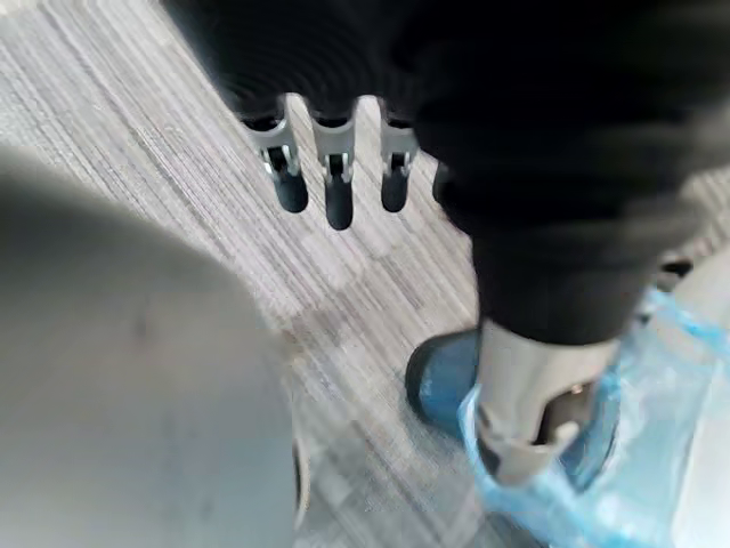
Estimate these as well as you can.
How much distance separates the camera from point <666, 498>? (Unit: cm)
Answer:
~38.3 cm
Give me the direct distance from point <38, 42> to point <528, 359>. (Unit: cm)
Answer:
~77.9 cm
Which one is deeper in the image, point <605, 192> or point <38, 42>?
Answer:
Point <38, 42>
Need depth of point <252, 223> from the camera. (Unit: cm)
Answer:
~55.8 cm
